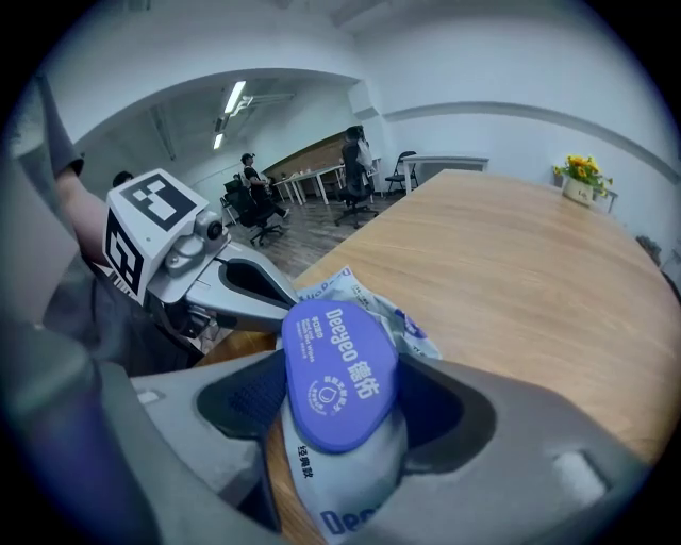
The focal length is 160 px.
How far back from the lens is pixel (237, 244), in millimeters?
162
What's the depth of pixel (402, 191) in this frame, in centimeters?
270.2
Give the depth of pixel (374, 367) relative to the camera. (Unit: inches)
3.3
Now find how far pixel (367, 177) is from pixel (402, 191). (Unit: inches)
48.1
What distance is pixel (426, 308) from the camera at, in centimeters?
14.4
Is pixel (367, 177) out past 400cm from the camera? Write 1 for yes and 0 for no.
0
